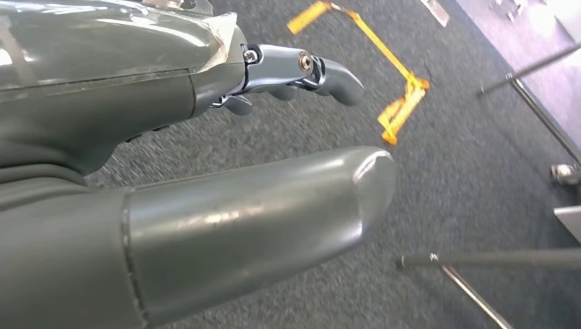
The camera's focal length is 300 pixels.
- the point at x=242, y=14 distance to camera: 85.2cm
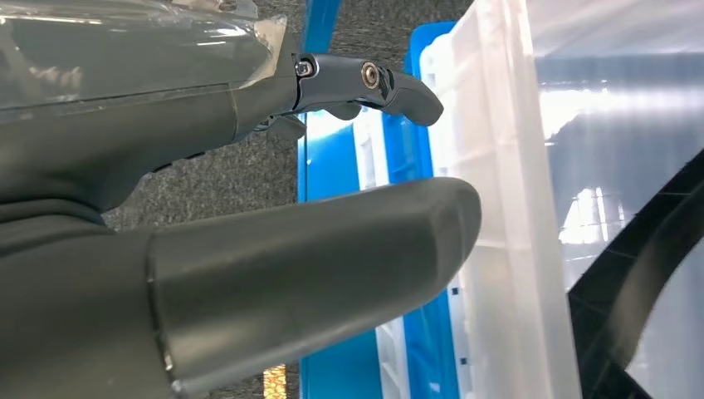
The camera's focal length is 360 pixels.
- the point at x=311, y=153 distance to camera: 50.0cm
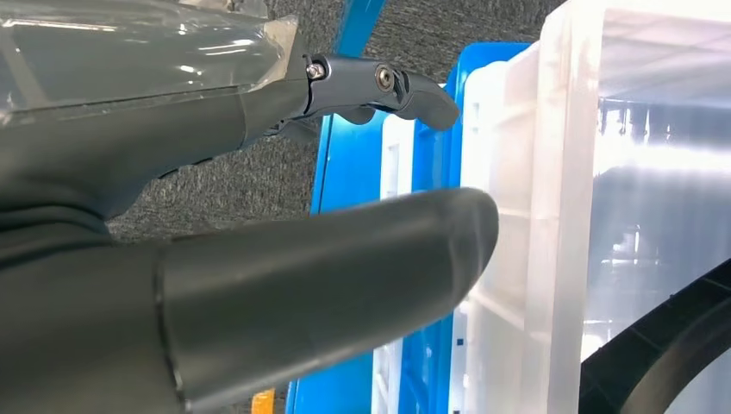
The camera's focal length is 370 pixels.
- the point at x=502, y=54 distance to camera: 26.1cm
